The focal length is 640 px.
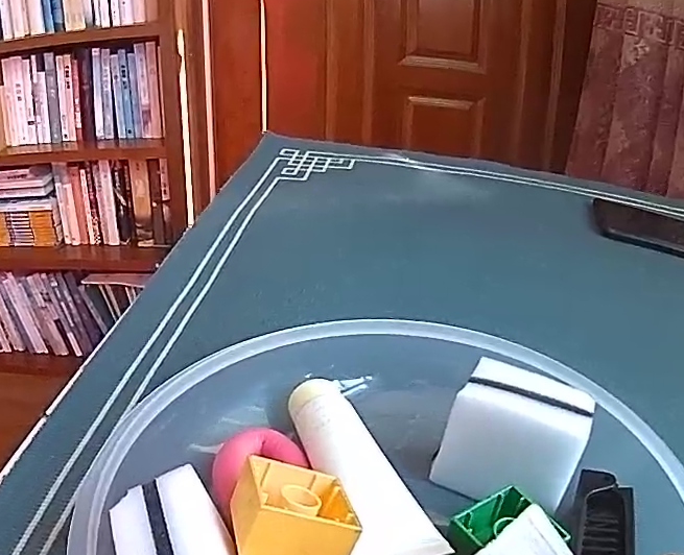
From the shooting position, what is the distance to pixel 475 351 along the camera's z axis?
0.908 ft

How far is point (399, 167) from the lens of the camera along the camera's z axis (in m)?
0.604

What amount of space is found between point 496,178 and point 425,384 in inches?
14.60

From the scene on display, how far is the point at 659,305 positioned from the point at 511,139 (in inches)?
40.78

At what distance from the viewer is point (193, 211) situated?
52.24 inches

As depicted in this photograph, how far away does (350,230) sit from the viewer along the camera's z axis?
468mm

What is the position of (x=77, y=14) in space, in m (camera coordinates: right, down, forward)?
(-0.511, -0.570, 1.171)

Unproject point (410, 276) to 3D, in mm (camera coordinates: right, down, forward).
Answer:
(44, -1, 409)

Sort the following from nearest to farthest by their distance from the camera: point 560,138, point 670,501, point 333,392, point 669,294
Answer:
point 670,501 → point 333,392 → point 669,294 → point 560,138

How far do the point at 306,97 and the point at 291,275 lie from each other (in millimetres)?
1043

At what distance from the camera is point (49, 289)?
55.59 inches

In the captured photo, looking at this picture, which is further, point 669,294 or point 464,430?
point 669,294

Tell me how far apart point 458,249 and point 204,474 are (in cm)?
27.6

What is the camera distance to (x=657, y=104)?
0.894 metres

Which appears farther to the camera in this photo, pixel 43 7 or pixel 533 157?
pixel 533 157

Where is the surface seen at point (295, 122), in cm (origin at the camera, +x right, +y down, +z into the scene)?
(-9.5, -34.6, 139.4)

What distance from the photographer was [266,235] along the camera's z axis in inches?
17.82

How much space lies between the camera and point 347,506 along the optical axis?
18.0 centimetres

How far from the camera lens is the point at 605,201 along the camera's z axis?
1.822 feet

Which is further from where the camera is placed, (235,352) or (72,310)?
(72,310)

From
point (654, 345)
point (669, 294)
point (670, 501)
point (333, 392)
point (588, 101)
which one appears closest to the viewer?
point (670, 501)

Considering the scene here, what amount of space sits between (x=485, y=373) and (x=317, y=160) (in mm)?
410

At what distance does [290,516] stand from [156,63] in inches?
47.76
